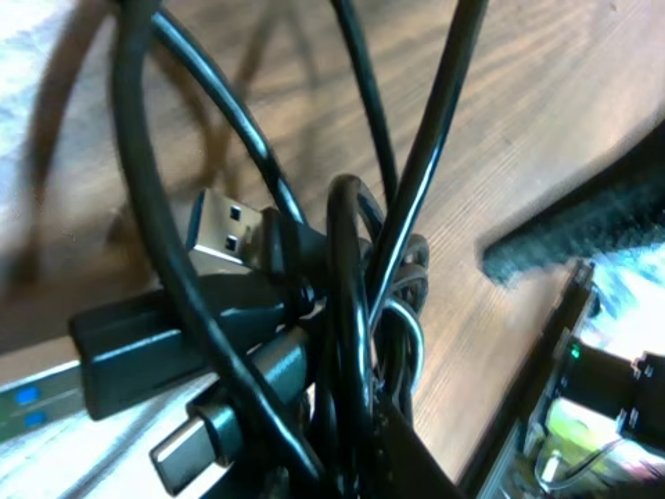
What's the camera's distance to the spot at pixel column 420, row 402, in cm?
Close to 24.8cm.
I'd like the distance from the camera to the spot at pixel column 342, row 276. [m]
About 0.075m.
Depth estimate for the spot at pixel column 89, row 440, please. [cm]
Roughly 9.6cm from the viewpoint.
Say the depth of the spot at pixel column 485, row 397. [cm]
36.4cm.
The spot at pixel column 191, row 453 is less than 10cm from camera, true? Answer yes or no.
Yes.
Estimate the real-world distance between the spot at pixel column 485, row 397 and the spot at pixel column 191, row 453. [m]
It comes to 0.340m.
